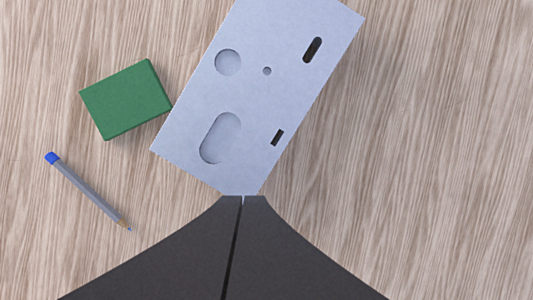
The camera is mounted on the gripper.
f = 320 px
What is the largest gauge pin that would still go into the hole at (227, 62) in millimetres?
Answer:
23
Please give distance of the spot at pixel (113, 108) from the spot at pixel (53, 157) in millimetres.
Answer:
75
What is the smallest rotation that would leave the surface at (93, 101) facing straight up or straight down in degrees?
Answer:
0
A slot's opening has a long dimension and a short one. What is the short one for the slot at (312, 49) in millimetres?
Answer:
8
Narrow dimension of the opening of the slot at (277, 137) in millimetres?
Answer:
5
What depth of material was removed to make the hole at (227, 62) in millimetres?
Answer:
8
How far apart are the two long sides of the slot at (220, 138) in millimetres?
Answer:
24
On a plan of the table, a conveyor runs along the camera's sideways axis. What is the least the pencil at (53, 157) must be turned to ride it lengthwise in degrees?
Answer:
45
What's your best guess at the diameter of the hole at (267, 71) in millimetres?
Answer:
7
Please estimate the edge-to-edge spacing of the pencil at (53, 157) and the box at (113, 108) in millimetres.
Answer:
44
